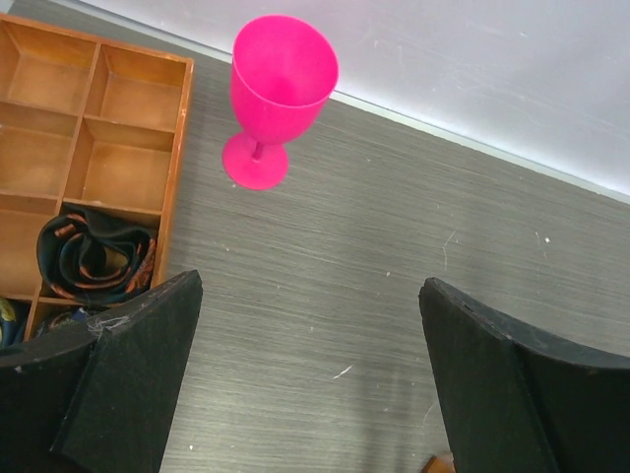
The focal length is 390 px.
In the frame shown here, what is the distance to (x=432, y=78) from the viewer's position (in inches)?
18.68

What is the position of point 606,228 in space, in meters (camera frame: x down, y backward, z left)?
(-0.016, -0.583, -0.446)

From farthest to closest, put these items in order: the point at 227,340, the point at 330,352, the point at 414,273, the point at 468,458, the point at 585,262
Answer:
the point at 585,262, the point at 414,273, the point at 330,352, the point at 227,340, the point at 468,458

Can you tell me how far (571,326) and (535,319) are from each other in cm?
6.1

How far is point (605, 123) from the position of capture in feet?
1.641

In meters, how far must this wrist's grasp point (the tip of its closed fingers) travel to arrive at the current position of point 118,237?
0.224

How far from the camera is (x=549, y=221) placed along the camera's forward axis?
21.70 inches

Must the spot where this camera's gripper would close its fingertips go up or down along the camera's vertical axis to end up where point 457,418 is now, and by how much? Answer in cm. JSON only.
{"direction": "down", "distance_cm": 3.6}

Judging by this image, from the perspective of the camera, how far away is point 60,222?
303 mm

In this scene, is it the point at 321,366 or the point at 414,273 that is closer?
the point at 321,366

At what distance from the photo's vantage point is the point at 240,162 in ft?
1.412

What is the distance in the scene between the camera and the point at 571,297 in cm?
52.4

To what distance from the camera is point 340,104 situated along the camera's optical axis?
499mm

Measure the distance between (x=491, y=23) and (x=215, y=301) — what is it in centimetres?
40.1

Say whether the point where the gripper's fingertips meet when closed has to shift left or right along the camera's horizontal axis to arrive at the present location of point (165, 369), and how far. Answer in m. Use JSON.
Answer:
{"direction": "left", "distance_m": 0.042}

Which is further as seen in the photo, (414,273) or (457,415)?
(414,273)

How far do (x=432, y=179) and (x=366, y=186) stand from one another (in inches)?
3.88

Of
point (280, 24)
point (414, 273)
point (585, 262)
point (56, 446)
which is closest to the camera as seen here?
point (56, 446)

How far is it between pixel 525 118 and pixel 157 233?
19.04 inches

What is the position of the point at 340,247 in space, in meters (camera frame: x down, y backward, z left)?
(0.011, -0.442, -0.028)

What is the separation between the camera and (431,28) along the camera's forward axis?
410mm

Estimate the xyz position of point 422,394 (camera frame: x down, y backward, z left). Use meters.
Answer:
(0.172, -0.422, -0.118)

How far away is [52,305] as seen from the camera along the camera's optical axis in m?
0.306

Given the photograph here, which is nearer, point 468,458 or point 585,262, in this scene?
point 468,458

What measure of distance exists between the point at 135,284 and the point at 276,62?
223 mm

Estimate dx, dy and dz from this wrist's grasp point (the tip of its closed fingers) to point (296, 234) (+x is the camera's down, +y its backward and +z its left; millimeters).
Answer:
(-22, -282, 18)

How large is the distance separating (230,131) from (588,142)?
49.1 centimetres
